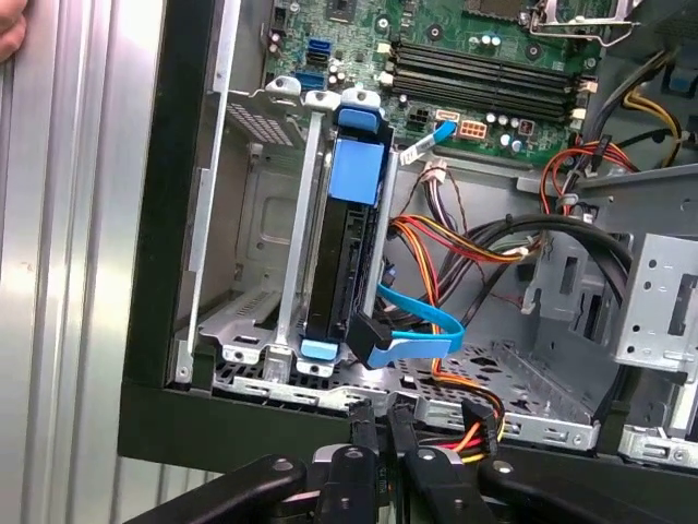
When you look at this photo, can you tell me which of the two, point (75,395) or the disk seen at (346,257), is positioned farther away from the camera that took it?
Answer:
I'd go with point (75,395).
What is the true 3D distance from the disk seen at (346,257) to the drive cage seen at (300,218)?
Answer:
Around 2.7cm, point to point.
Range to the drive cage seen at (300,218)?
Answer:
It's roughly 19.8cm from the lens.
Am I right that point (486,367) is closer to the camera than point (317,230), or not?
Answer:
no
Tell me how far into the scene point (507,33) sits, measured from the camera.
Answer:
Its depth is about 31.9cm.
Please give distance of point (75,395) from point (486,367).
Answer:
Just about 34.2cm.
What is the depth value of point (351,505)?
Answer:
Estimated at 8.9cm.
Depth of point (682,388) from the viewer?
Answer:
It's roughly 20.1cm from the lens.
